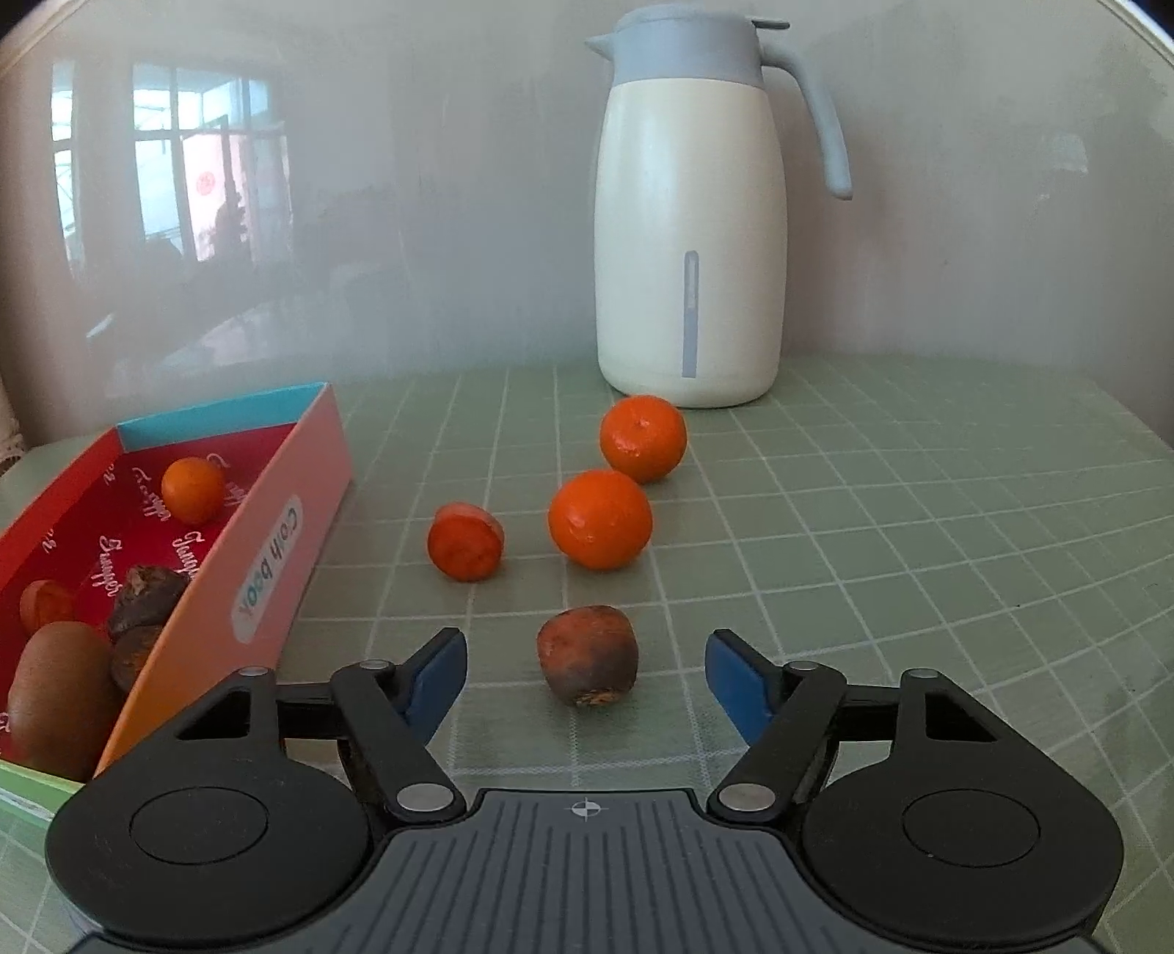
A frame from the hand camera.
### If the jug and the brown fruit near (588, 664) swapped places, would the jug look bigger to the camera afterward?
yes

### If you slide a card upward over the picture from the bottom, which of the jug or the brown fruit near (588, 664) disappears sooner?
the brown fruit

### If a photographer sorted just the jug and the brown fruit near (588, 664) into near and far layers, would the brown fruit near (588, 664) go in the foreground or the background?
the foreground

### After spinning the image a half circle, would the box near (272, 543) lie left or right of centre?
right

